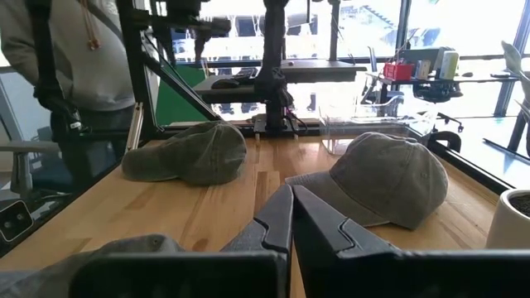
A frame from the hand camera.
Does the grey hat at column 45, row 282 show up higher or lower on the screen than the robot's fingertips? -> lower
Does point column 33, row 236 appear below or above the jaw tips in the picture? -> below
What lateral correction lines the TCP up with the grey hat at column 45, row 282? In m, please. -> left by 0.204 meters
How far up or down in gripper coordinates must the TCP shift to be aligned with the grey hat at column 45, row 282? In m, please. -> down by 0.131 meters
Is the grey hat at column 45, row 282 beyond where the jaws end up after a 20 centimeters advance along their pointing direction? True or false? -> false
